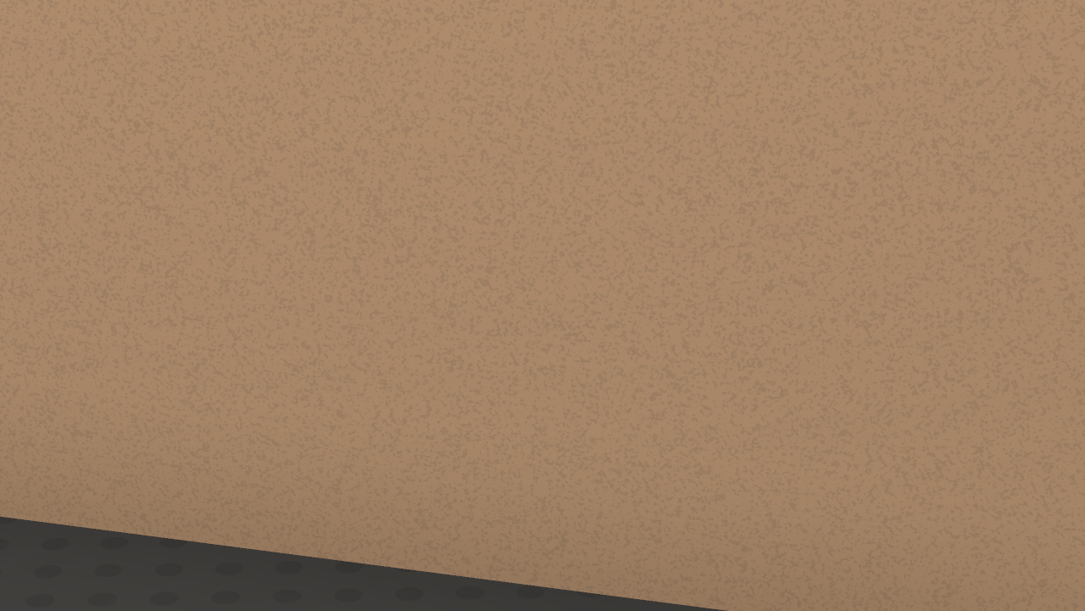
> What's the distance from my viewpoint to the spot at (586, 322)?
approximately 22.1 in
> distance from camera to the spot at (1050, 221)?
approximately 20.7 in
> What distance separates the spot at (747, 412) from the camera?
approximately 22.0 in
